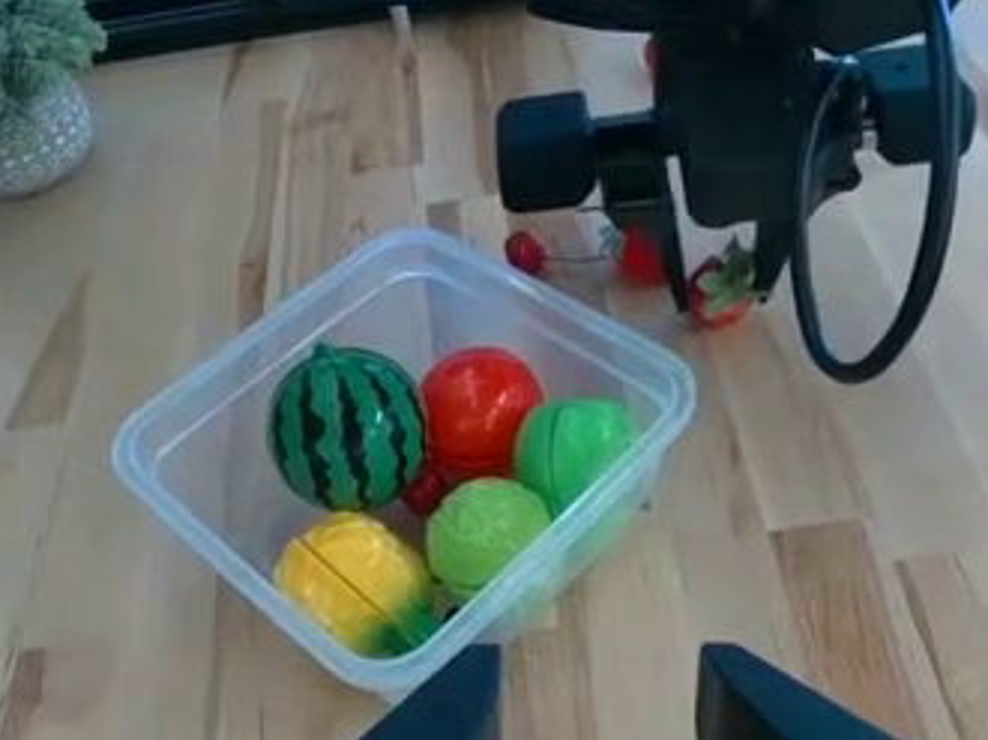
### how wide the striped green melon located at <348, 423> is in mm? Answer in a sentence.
I'd say 60 mm.

